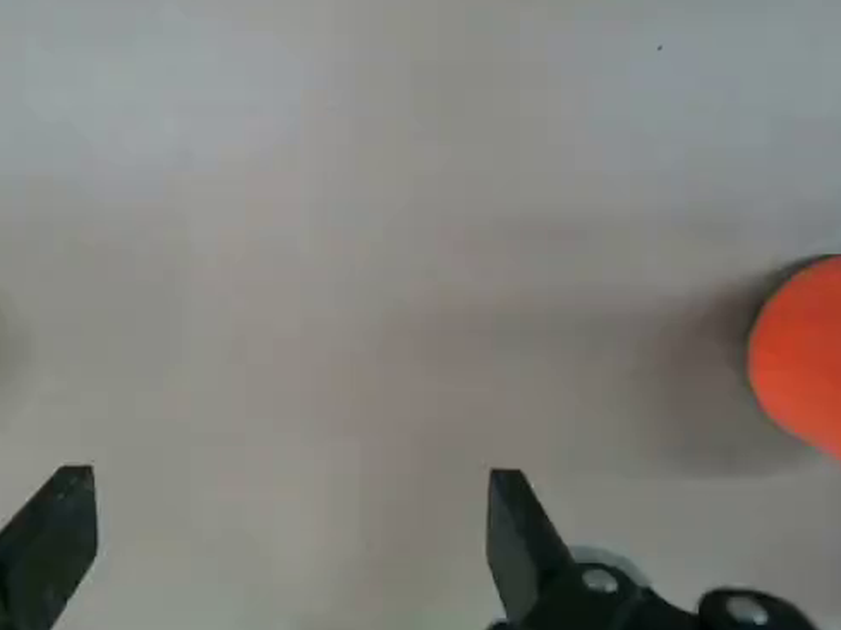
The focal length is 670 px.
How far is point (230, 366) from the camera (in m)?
0.656
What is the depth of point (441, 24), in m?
0.597
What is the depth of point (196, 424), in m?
0.668
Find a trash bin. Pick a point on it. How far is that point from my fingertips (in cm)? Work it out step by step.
Where the fingertips would meet: at (295, 479), depth ≈ 15.6 cm
Trash bin: at (821, 357), depth ≈ 52.9 cm
Ahead = object depth - fingertip depth = 52.9 - 15.6 = 37.3 cm
Right of the fingertips ≈ 40.2 cm
Down from the fingertips ≈ 2.5 cm
Total distance = sqrt(ahead^2 + right^2 + down^2) = sqrt(37.3^2 + 40.2^2 + 2.5^2) = 54.9 cm
